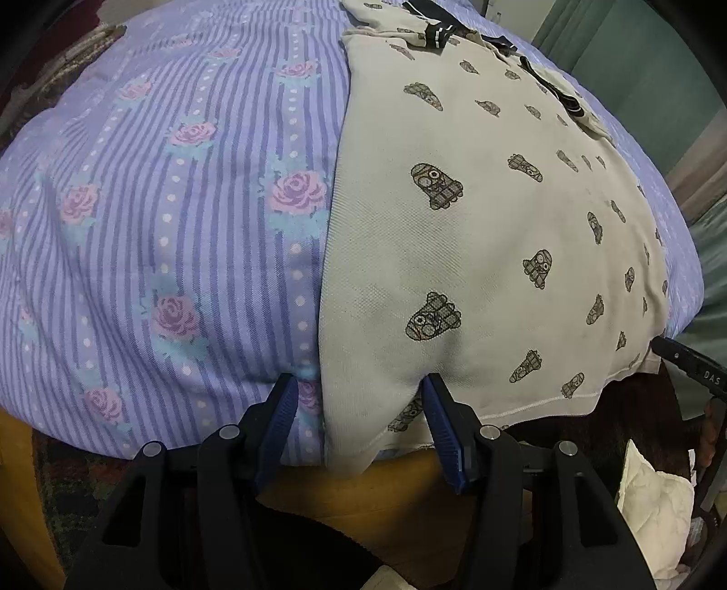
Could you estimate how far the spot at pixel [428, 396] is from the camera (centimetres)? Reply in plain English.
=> The z-distance from the camera to the spot at pixel [428, 396] is 9.8 centimetres.
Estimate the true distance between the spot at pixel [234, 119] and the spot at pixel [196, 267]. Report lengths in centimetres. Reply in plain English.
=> The segment joining the spot at pixel [234, 119] and the spot at pixel [196, 267] has a length of 7.3 centimetres.
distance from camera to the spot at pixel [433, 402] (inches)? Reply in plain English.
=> Looking through the camera, the spot at pixel [433, 402] is about 3.7 inches away.
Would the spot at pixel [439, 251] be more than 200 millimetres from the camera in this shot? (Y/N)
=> N
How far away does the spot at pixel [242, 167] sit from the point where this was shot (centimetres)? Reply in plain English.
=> Looking through the camera, the spot at pixel [242, 167] is about 9.3 centimetres away.
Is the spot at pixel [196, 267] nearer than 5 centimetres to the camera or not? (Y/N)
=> N
